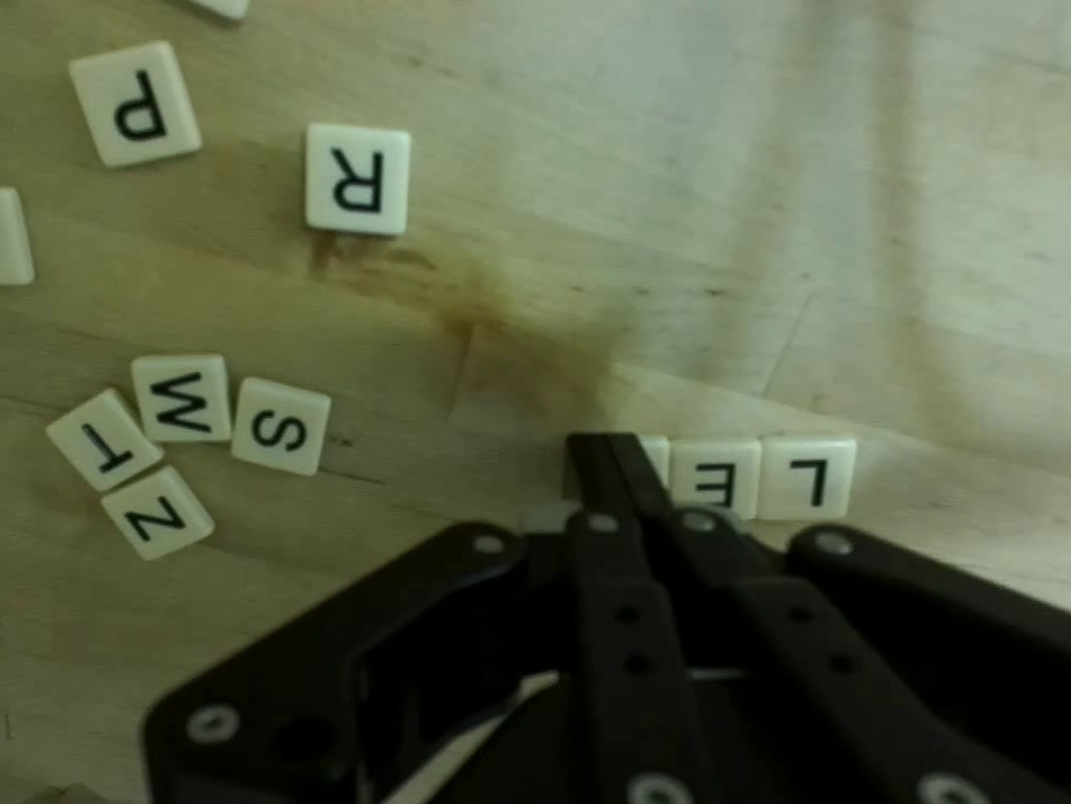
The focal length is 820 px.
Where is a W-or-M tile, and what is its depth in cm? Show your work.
Location: (181, 398)
Endpoints: (136, 399), (230, 399)
Size in pixels = 230 - 136 = 94 px
Real size ≈ 2.0 cm
Depth = focal length · real size / size in pixels = 820 · 2.0 / 94 = 17.4 cm
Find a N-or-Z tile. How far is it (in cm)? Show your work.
Location: (158, 513)
Endpoints: (140, 479), (176, 551)
Size in pixels = √((176 - 140)² + (551 - 479)²) = 80 px
Real size ≈ 1.9 cm
Depth = focal length · real size / size in pixels = 820 · 1.9 / 80 = 19.5 cm
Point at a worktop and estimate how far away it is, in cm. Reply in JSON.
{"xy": [1013, 257], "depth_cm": 15.2}
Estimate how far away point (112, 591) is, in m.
0.199
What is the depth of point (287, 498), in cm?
18.5
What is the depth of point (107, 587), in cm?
19.9
